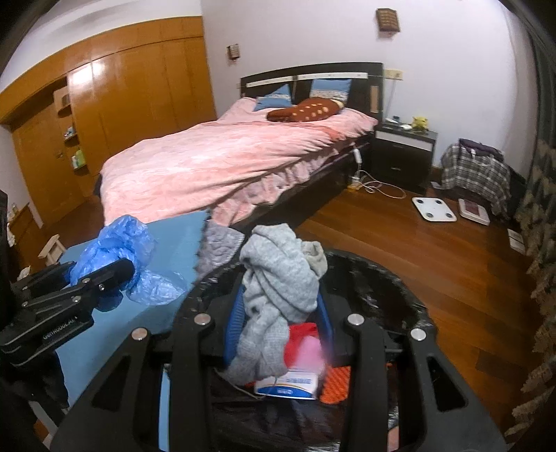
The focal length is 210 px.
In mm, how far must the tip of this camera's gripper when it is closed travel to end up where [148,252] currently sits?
126

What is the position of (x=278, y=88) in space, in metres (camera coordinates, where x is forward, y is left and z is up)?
(2.115, 0.011, 1.639)

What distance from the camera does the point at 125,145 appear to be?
7.604ft

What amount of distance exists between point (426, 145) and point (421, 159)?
11.8 cm

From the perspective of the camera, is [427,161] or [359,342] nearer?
[359,342]

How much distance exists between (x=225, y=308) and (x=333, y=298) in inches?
1.89

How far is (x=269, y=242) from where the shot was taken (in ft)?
0.325

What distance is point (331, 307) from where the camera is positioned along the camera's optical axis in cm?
8.5

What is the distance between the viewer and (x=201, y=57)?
2516mm

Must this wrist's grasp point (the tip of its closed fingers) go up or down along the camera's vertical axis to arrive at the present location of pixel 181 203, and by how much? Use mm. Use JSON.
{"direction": "up", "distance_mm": 126}

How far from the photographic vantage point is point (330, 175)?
1.321 metres

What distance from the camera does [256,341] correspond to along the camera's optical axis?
0.082m

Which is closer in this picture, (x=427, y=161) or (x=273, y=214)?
(x=273, y=214)

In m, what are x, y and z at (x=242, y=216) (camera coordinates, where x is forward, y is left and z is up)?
(0.920, 0.159, 0.050)

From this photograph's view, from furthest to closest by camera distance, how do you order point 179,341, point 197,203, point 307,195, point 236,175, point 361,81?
point 361,81, point 307,195, point 236,175, point 197,203, point 179,341

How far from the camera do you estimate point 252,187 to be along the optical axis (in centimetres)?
92.5

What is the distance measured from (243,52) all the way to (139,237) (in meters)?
3.168

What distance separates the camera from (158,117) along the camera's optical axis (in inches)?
99.86

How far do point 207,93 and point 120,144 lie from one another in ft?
5.481

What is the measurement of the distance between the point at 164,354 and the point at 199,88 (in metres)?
3.845

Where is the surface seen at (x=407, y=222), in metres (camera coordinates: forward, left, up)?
(1.176, -0.810, 0.040)

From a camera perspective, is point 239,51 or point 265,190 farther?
point 239,51

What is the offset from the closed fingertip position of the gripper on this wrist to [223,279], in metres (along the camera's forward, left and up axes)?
(0.202, 0.092, -0.047)

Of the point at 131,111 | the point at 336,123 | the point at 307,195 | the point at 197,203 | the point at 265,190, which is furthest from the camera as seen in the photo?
the point at 131,111

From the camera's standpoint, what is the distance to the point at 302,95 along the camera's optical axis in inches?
75.75

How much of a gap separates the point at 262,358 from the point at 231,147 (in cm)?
100.2

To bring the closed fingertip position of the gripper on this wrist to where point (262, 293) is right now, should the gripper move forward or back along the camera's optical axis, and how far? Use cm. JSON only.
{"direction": "back", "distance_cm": 3.1}
